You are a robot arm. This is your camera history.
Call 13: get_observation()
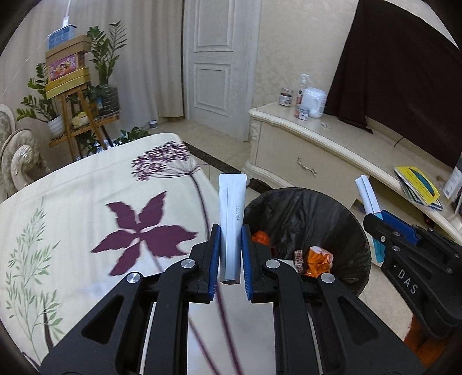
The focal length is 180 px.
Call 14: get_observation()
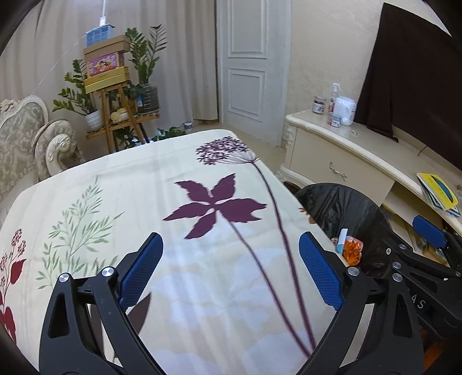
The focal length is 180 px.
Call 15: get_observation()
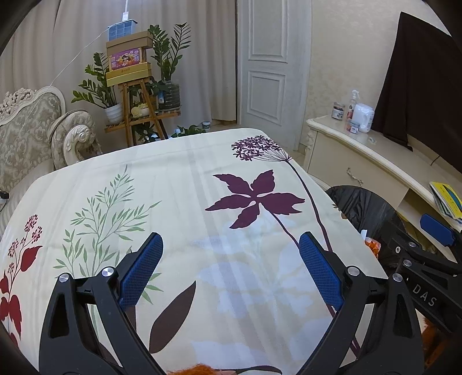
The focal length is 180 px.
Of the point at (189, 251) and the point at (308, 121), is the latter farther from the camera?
Yes
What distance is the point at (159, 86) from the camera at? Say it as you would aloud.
Nine hundred fifty-eight millimetres
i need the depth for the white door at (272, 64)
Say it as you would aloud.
One thousand four hundred one millimetres
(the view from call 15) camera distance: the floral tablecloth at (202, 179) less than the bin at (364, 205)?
Yes
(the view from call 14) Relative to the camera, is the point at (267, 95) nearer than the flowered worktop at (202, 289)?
No
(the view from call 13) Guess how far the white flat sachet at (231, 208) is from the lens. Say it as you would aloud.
One hundred twenty-nine millimetres
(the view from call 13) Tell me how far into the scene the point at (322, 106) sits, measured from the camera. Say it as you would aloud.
Eight hundred fifteen millimetres
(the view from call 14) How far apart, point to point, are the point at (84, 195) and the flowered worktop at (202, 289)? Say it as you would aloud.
Two hundred ninety-three millimetres
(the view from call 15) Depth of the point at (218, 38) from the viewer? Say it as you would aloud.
One thousand four hundred forty-one millimetres
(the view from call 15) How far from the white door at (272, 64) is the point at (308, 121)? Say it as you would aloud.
Nine hundred eighty-two millimetres
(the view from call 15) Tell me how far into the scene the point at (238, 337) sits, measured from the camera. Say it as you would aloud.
One hundred sixteen millimetres
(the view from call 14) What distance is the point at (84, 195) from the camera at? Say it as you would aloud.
Two hundred sixty-one millimetres
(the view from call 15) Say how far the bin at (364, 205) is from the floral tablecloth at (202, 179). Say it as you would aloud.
Three hundred ninety-seven millimetres
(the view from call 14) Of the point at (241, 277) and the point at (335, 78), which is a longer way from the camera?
The point at (335, 78)
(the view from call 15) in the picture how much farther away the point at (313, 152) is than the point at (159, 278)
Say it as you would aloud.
Seven hundred eighty-eight millimetres
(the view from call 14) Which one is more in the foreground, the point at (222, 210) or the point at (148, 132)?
The point at (222, 210)
